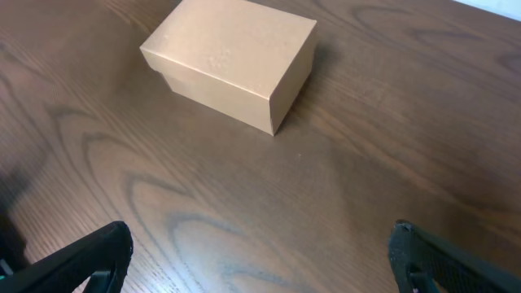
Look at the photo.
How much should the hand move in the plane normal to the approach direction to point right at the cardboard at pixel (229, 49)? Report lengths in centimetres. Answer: 3.8 to the left, then 4.4 up
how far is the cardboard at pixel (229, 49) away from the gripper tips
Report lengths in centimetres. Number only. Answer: 28.3
